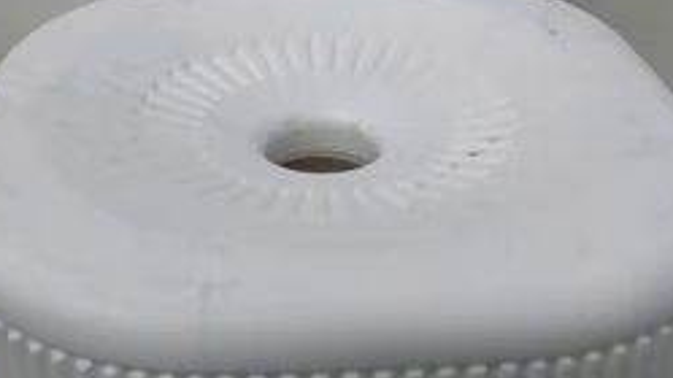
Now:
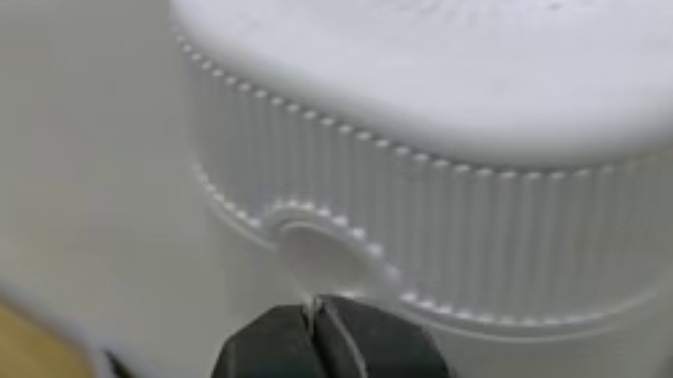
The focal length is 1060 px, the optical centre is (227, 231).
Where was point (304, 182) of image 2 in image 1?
moved
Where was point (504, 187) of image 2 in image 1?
moved
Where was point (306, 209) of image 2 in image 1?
moved
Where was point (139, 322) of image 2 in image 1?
out of view
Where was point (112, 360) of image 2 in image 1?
out of view
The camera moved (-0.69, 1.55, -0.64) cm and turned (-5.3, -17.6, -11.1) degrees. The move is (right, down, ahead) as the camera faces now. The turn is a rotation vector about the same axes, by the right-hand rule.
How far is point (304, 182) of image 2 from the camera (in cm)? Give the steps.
Same point in image 1: it moved, so can't triangulate
Depth by eye ≈ 10.3 cm
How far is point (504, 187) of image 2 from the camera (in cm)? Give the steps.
Same point in image 1: it moved, so can't triangulate
Depth by eye ≈ 9.1 cm
